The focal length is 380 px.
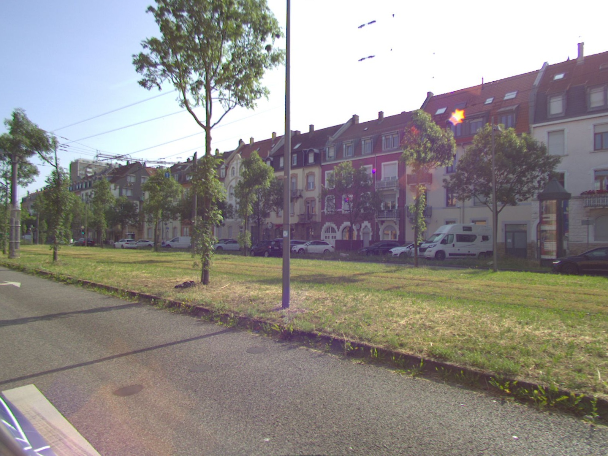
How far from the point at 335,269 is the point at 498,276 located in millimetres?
6177

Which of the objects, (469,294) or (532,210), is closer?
(469,294)

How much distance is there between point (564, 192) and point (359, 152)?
2570 centimetres

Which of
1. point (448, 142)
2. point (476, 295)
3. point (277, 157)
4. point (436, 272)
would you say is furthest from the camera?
point (277, 157)

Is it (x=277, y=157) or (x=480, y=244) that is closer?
(x=480, y=244)

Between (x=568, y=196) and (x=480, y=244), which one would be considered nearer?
(x=568, y=196)

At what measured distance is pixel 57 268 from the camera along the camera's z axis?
15.2 m

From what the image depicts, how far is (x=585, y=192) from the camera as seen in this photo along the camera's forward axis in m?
28.9

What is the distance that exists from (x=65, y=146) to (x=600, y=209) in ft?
127

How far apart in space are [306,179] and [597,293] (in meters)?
43.1

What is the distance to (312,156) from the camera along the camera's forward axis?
50.3 m

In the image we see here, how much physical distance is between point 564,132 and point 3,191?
141 ft

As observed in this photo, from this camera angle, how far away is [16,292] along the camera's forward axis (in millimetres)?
10001

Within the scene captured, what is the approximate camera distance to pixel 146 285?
984 cm

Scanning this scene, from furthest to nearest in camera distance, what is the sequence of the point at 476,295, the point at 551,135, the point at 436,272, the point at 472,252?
the point at 551,135, the point at 472,252, the point at 436,272, the point at 476,295

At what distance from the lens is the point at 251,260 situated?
73.3 ft

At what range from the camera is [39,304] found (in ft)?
26.9

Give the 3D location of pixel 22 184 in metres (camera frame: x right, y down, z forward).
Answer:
(-20.39, -3.06, 27.99)

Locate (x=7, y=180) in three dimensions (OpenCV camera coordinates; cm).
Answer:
(-2018, -313, 2626)

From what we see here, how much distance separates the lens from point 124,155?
89.7ft

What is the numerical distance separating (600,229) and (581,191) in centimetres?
323

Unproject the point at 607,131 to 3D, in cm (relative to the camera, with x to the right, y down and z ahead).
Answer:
(2387, -737, 2920)

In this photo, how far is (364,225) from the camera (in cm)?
4414
